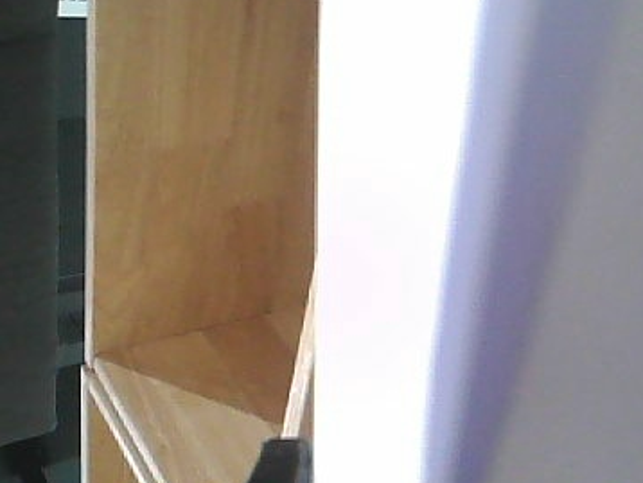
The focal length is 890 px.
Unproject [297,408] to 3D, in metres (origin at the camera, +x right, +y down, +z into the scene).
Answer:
(-0.013, 0.089, 0.468)

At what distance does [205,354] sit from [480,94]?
729 mm

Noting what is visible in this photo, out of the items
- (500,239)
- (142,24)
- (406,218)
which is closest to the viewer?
(406,218)

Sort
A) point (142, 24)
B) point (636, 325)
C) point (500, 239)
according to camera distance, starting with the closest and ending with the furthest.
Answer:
1. point (500, 239)
2. point (636, 325)
3. point (142, 24)

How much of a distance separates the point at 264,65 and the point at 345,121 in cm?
63.9

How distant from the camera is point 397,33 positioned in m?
0.078

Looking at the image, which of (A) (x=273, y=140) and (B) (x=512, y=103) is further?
(A) (x=273, y=140)

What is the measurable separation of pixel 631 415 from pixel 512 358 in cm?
2.8

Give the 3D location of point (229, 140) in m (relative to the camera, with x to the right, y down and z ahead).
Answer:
(-0.075, -0.082, 0.725)

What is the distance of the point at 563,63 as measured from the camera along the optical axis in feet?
0.432

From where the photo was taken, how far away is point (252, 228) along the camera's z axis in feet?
2.550

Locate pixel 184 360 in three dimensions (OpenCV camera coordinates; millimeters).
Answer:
(-120, 104, 774)

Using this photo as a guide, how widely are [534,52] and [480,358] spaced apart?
3.4 cm

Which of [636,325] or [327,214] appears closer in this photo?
[327,214]

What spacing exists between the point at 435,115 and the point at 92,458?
0.768 metres

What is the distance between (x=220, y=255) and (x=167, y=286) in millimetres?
52

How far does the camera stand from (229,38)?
26.92 inches

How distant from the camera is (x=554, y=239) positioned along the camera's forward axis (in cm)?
15.8

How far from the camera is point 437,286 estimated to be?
0.079m

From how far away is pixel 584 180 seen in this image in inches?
6.17

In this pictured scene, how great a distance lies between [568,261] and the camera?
0.173m

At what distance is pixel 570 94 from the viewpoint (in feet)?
0.459

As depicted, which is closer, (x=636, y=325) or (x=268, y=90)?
(x=636, y=325)
